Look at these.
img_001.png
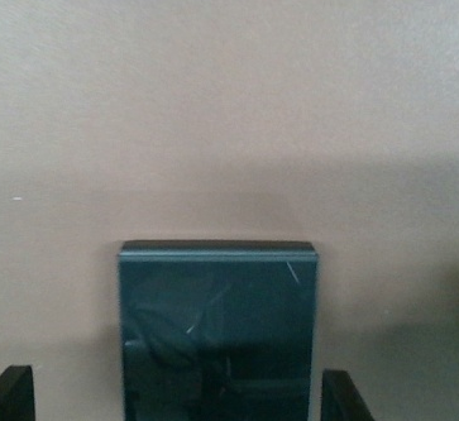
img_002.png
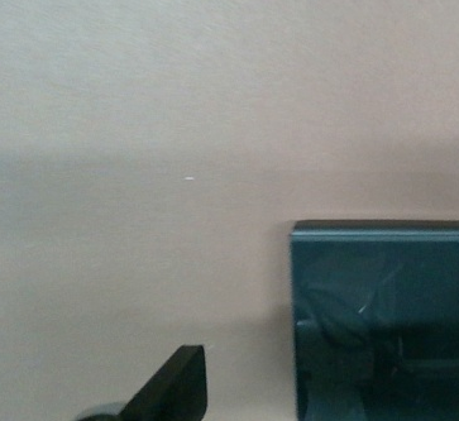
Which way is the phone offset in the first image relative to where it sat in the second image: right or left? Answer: left
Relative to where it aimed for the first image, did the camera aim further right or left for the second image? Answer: left
